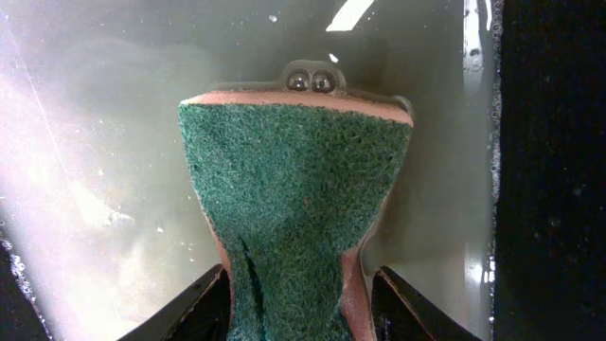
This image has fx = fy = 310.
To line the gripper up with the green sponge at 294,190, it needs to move 0.001 m to the left.
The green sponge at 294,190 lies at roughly 0.069 m from the camera.
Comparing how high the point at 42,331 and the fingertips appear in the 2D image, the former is lower.
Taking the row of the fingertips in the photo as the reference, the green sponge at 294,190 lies above it.
